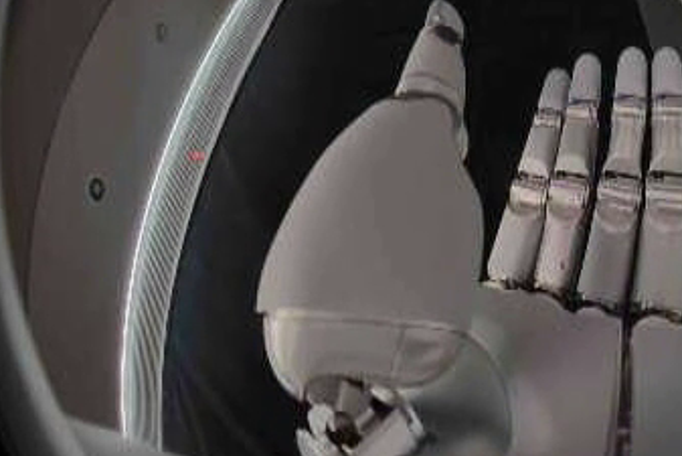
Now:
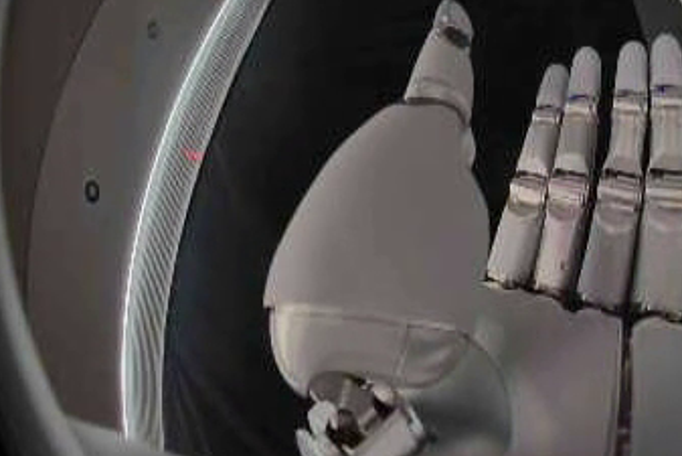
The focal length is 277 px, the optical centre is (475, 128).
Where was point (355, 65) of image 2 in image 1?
[362, 76]
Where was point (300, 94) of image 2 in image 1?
[307, 102]
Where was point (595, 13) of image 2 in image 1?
[604, 30]
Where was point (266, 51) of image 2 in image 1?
[273, 57]
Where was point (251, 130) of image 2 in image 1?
[257, 136]
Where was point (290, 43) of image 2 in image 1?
[298, 50]
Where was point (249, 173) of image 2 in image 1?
[254, 178]
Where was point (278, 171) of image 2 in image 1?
[283, 178]
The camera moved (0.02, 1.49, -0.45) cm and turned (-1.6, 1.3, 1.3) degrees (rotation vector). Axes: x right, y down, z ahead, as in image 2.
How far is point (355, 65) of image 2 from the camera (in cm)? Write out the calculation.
Match in image 1: (362, 76)
Lens distortion: too large to triangulate
Depth ≈ 96.3 cm
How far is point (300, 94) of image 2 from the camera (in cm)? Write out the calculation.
Match in image 1: (307, 102)
Lens distortion: too large to triangulate
Depth ≈ 100.5 cm
